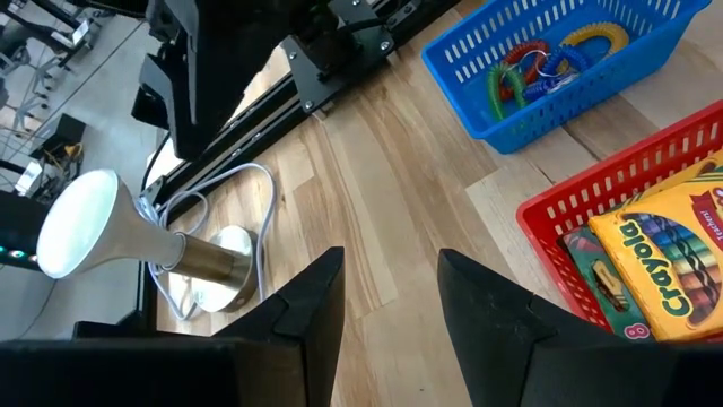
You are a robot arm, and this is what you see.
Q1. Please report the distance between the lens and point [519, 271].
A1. 10.2 in.

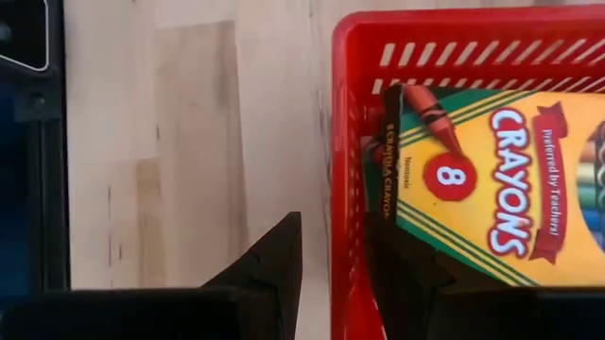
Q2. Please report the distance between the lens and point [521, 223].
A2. 4.0 in.

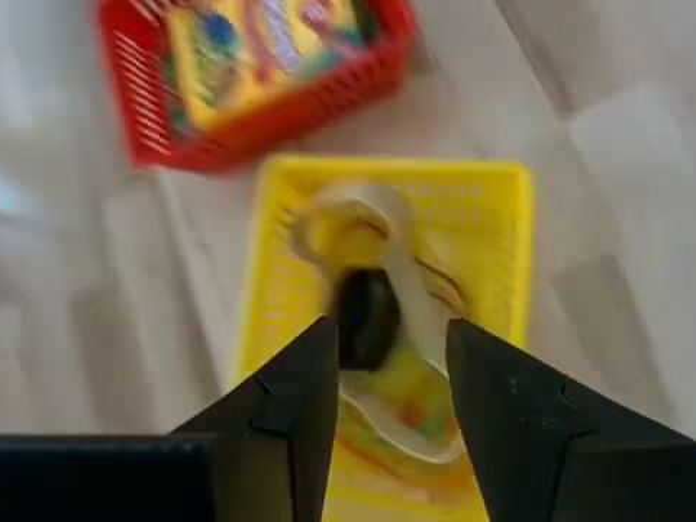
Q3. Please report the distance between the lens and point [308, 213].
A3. 8.5 in.

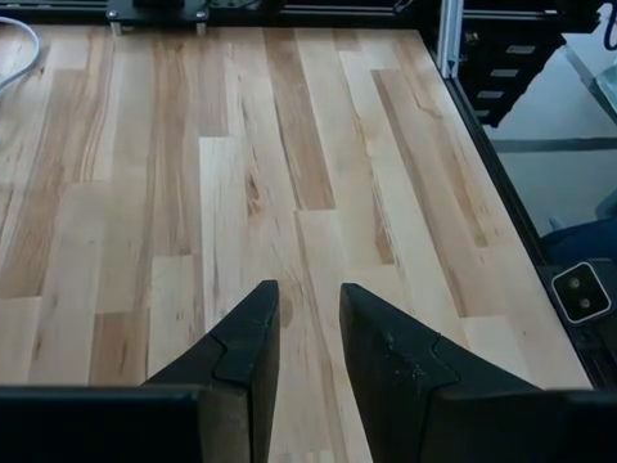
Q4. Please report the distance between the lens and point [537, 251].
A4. 16.9 in.

